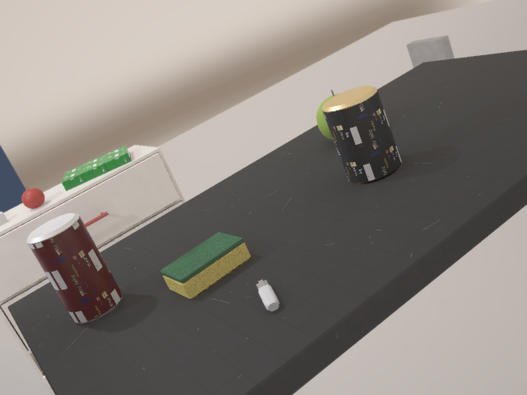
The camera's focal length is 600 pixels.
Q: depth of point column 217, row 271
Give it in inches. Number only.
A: 27.1
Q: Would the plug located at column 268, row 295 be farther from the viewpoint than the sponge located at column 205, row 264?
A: no
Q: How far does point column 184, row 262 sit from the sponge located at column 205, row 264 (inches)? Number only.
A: 1.5
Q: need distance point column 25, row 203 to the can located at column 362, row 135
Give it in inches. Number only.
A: 48.4
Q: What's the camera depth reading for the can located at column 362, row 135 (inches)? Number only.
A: 29.5
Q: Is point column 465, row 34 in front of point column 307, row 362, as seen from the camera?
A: no
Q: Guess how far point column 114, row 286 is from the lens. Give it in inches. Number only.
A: 28.9
